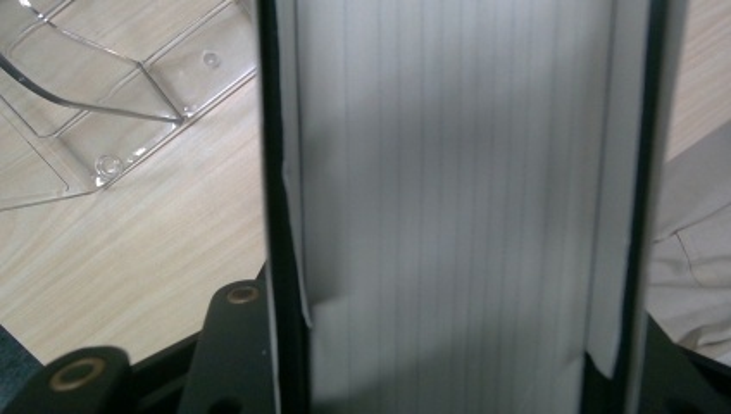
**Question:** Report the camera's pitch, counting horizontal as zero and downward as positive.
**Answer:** roughly 79°

